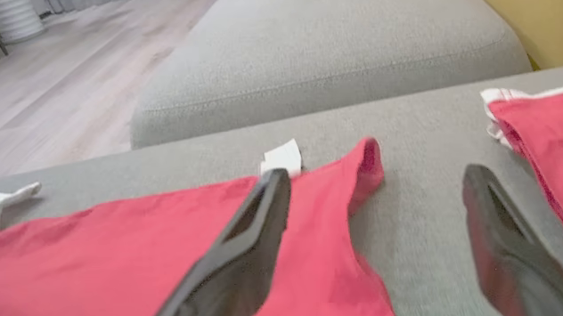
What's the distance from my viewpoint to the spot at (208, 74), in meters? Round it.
0.62 meters
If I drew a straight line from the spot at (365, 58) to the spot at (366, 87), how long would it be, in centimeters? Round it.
4 centimeters
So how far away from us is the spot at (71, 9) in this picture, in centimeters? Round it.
382 centimeters
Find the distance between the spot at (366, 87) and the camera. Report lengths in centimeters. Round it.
54 centimeters
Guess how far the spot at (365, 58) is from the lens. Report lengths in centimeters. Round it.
55 centimeters
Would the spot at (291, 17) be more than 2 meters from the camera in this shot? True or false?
false
